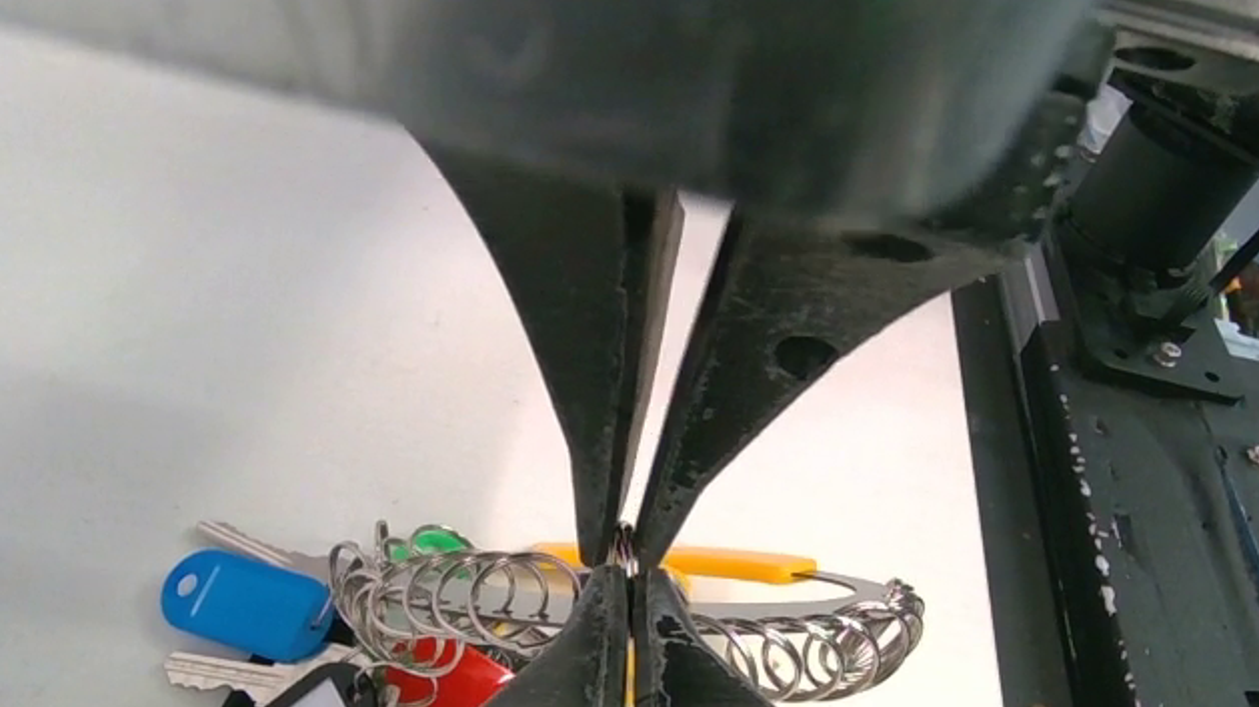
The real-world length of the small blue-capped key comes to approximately four centimetres.
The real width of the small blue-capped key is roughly two centimetres.
